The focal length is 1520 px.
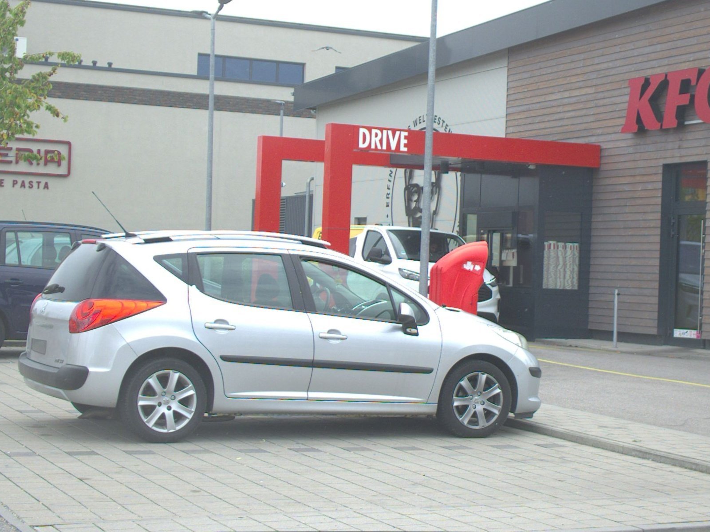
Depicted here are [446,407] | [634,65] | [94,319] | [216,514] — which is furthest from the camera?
[634,65]

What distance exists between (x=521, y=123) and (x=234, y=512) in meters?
22.5

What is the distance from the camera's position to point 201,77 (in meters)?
49.1

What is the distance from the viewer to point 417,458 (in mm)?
10758

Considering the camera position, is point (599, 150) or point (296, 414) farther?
point (599, 150)

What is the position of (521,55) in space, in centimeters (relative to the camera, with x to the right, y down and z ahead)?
(330, -415, 3011)

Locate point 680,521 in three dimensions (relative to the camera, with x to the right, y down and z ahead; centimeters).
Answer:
(176, 138, 827)

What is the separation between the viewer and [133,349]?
10.6m

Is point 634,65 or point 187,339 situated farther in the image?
point 634,65

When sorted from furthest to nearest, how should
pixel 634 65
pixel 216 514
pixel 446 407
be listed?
pixel 634 65 > pixel 446 407 > pixel 216 514

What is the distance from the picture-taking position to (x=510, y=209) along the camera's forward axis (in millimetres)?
28124

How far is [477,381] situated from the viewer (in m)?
11.8

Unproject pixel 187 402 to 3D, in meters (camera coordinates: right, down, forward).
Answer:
(-1.18, 0.96, 10.73)

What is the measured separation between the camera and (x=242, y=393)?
10.9 metres

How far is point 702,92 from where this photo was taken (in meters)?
24.5

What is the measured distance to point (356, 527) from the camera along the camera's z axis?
7.73 metres

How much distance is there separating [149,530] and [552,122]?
22.2m

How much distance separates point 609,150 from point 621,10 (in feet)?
7.88

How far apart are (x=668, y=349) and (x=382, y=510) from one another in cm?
1702

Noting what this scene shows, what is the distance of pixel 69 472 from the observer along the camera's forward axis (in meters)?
9.33

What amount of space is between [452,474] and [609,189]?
1760 centimetres

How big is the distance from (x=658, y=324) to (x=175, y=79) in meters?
26.5

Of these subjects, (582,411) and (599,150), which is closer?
(582,411)
